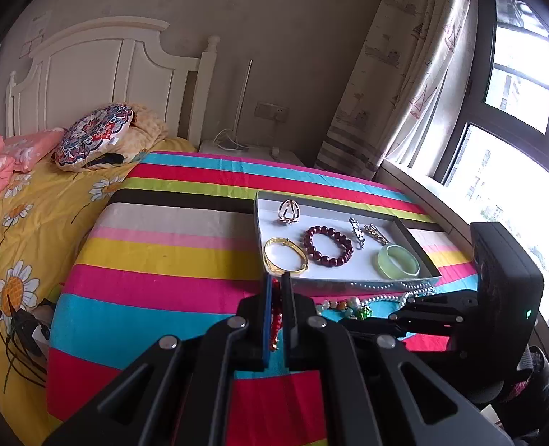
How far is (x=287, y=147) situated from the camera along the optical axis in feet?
4.031

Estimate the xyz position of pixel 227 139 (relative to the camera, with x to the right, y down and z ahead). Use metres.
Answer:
(-0.238, -0.419, 1.045)

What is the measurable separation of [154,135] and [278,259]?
90.5 centimetres

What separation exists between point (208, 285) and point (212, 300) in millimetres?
19

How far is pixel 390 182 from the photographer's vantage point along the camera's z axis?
0.783 m

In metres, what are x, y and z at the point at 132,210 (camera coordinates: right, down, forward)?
(-0.209, -0.018, 0.276)

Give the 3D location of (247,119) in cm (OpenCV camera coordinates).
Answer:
(-14.3, -54.9, 108.0)

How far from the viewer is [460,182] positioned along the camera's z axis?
81.8 cm

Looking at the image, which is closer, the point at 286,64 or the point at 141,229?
the point at 141,229

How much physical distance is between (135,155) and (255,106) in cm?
65.6

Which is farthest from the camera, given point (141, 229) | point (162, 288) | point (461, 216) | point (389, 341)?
point (461, 216)

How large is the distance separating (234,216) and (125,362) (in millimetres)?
248

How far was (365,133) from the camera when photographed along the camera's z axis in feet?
2.918

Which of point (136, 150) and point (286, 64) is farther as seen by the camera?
point (286, 64)

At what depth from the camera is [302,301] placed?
0.096 m

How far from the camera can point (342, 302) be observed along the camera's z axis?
22.9 centimetres

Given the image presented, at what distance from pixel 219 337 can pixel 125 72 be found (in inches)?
49.16

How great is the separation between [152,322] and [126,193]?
23.9 centimetres

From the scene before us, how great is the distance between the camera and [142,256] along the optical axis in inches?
8.69

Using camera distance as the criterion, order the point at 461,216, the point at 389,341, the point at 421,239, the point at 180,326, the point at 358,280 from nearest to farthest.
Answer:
1. the point at 389,341
2. the point at 180,326
3. the point at 358,280
4. the point at 421,239
5. the point at 461,216

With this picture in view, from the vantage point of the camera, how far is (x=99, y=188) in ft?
1.807

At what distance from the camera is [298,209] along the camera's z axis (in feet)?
1.144

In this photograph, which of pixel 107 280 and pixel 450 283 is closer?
pixel 107 280
